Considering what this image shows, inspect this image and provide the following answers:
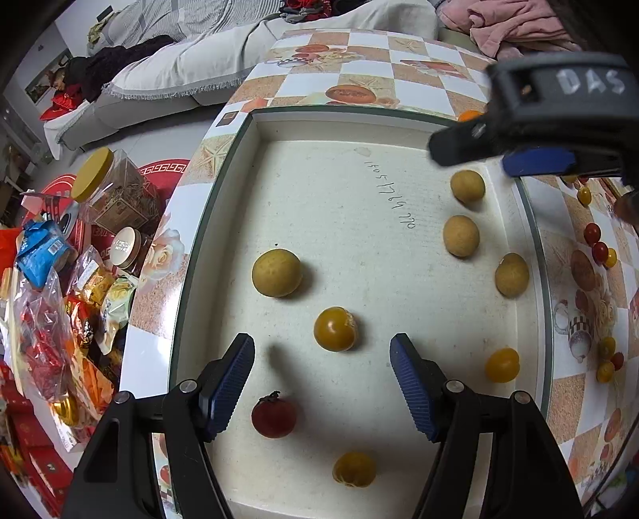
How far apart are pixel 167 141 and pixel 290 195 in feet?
4.480

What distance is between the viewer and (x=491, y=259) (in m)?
0.142

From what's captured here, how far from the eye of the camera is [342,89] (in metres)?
0.215

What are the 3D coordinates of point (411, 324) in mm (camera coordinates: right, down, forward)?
(51, 30, 132)

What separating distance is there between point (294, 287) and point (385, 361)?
0.064m

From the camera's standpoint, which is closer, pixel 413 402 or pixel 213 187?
pixel 413 402

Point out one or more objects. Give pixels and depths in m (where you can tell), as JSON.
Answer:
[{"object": "yellow tomato", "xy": [334, 328], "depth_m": 0.115}, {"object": "white tray", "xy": [320, 160], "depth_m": 0.176}, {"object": "jar", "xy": [112, 192]}, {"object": "red tomato", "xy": [274, 415], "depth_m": 0.104}]

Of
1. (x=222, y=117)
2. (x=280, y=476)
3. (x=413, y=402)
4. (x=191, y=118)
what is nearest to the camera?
(x=413, y=402)

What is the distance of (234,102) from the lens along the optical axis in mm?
224

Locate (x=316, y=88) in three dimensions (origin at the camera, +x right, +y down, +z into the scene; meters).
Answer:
(-0.005, -0.203, 0.218)

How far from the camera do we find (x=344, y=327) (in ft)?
0.378

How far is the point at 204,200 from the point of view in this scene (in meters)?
0.176

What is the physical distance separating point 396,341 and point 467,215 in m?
0.111

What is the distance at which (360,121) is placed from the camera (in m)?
0.163

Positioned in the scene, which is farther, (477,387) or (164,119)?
(164,119)

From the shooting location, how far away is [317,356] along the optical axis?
0.427 feet

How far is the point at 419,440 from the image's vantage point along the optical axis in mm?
109

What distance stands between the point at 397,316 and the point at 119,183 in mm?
446
